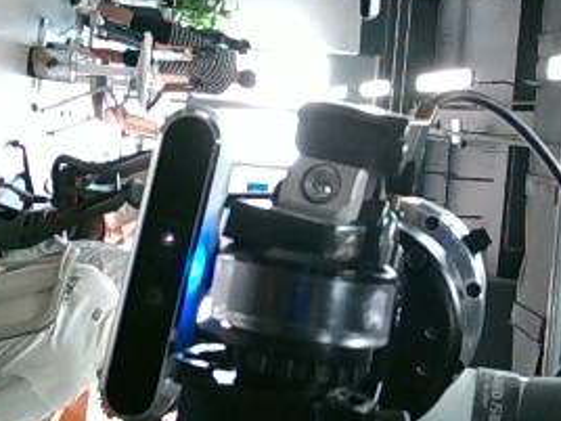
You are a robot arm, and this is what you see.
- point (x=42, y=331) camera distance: 1943 mm
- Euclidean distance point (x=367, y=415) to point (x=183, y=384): 34 mm
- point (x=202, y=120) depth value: 180 mm
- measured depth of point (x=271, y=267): 149 mm
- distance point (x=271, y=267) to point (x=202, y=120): 46 mm
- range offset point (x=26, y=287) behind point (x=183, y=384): 1787 mm
